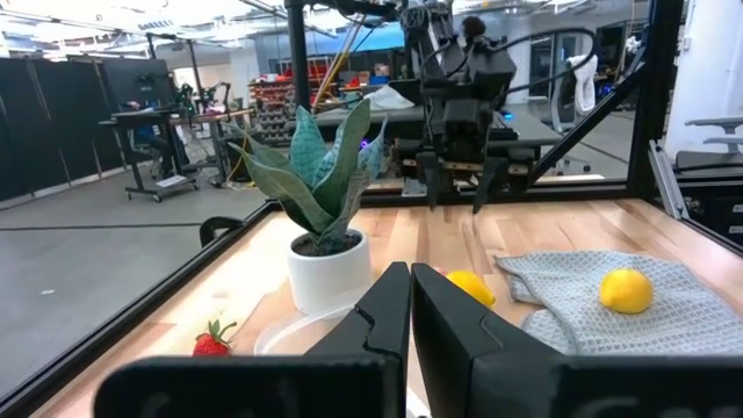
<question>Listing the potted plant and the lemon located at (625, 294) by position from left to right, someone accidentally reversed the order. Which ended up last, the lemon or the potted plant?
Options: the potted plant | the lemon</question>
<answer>the potted plant</answer>
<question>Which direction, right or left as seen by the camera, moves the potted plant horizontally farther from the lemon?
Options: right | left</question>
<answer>left</answer>
